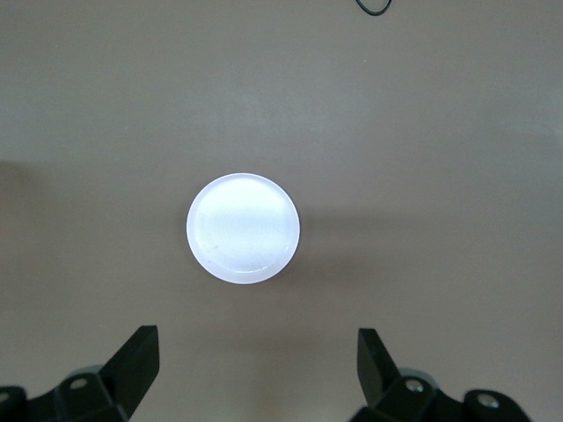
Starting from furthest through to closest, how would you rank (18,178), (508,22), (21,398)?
(18,178), (508,22), (21,398)

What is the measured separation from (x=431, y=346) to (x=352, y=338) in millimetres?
144

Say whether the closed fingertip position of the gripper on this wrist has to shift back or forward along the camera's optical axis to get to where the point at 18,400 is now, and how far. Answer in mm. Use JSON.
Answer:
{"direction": "back", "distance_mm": 61}

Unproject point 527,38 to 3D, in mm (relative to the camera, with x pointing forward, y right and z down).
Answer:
(533, 385, -275)

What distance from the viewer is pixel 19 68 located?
53.8 cm

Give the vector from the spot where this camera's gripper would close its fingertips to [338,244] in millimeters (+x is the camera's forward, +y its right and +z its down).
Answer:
(418, 104, -4)

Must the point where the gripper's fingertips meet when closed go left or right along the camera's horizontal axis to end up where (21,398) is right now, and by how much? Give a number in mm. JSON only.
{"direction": "left", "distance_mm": 79}

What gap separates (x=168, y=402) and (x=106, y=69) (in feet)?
1.939

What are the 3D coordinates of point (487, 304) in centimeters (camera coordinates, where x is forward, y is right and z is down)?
(59.7, 36.1, 16.3)

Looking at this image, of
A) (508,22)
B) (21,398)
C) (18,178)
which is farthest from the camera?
(18,178)

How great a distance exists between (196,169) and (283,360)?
1.215 feet

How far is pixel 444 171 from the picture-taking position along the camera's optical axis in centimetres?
56.4

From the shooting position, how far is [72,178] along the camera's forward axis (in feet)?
1.851

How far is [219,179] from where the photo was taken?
0.547m

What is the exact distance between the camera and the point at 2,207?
571 mm

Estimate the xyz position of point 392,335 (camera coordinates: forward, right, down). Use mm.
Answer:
(605, 195, 220)

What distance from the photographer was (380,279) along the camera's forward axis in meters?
0.591

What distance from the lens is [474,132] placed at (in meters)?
0.555

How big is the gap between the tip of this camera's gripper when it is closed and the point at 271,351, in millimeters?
485

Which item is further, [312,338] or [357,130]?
[312,338]

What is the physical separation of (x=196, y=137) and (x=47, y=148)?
0.249 meters

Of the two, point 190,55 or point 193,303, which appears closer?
point 190,55

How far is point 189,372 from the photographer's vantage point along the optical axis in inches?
24.23

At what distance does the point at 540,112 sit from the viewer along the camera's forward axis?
550 millimetres

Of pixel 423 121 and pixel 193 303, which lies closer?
pixel 423 121

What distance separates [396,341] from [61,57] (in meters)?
0.736

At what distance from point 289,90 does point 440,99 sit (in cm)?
24.4
